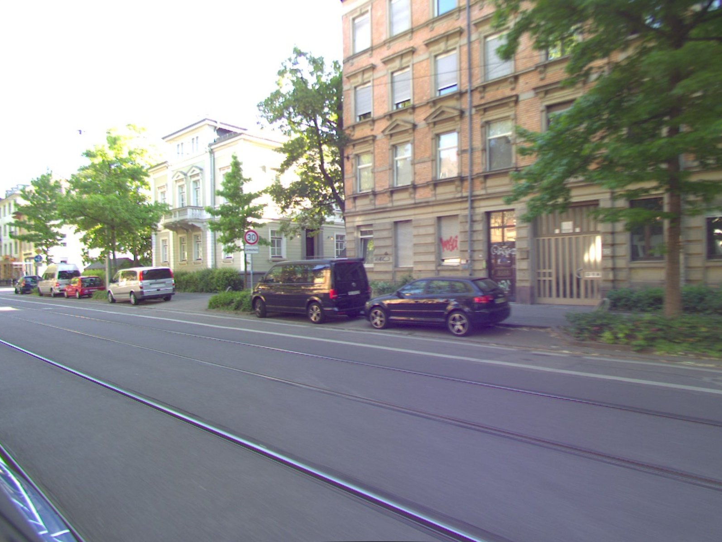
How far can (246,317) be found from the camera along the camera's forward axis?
56.7 ft

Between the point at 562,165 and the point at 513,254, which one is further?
the point at 513,254

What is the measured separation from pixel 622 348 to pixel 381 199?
14128 mm

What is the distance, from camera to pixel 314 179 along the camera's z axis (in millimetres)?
25176

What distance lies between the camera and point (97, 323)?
14831 mm

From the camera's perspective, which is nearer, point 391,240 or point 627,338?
point 627,338

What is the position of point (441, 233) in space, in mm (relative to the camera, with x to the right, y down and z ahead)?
(3463, -1570, 19189)

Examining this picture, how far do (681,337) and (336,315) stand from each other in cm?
879

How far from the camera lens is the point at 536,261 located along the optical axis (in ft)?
53.9

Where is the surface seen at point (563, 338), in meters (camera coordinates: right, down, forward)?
(4.55, 1.47, 9.89)

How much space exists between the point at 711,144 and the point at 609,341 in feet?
14.9

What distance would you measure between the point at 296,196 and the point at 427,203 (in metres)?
7.05

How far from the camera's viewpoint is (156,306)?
2363 centimetres

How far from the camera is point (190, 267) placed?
3359 centimetres

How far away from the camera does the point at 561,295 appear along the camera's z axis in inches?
620

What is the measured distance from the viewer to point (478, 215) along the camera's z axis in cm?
1770

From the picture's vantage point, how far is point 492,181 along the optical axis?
1724cm

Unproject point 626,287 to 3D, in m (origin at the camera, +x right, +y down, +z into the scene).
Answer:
(8.37, 0.48, 13.84)

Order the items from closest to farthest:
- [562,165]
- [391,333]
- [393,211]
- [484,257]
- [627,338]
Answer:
1. [627,338]
2. [562,165]
3. [391,333]
4. [484,257]
5. [393,211]

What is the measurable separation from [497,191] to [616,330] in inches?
356

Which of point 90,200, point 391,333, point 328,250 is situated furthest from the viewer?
point 328,250

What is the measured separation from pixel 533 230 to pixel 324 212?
554 inches

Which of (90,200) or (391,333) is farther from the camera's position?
(90,200)
